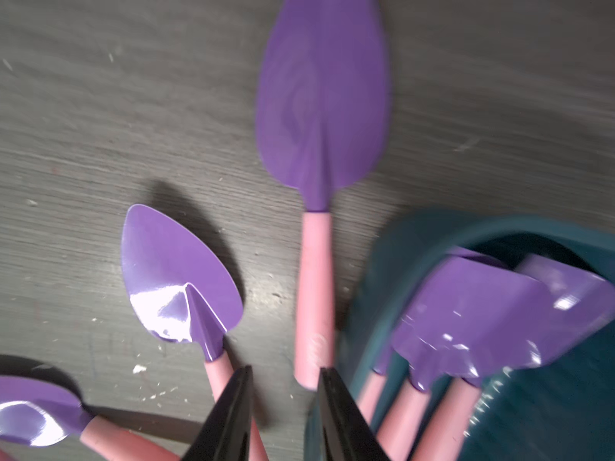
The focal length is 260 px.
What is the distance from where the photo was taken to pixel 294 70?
13.9 centimetres

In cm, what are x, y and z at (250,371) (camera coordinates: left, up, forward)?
(1.9, -4.2, 8.1)

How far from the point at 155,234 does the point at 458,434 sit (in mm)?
252

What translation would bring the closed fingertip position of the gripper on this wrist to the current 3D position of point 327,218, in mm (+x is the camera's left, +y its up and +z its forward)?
(-17, 58, 61)

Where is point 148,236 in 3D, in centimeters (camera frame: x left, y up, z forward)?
(9.5, -0.3, 14.9)

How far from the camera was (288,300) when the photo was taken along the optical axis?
185mm

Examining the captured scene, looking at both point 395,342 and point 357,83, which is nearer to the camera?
point 357,83

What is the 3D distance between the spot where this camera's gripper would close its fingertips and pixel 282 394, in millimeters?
140

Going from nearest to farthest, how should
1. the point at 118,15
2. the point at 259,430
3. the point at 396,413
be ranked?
the point at 259,430, the point at 118,15, the point at 396,413

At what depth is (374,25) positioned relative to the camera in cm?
13.4

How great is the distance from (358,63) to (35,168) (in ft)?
0.643

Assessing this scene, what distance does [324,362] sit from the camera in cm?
16.5

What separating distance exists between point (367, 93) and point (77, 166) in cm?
17.4

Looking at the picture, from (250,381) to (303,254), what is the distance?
84 mm

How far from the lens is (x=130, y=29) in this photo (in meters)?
0.129

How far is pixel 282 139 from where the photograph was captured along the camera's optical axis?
0.487 feet

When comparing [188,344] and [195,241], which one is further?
[188,344]

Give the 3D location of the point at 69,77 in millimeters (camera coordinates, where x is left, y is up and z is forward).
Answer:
(130, 78, 132)

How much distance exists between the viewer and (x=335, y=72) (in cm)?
13.8

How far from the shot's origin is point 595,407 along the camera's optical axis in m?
0.175

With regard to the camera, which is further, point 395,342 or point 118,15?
point 395,342

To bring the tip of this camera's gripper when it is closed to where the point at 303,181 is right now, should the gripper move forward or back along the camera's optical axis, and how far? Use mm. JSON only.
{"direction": "forward", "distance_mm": 60}

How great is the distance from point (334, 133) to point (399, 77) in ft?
0.147

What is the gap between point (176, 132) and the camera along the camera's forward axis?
145mm

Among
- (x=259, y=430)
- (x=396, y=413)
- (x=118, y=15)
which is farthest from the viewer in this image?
(x=396, y=413)

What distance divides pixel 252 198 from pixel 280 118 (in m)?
0.047

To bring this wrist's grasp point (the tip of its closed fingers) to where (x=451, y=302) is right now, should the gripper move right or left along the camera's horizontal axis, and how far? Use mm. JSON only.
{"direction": "right", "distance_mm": 87}
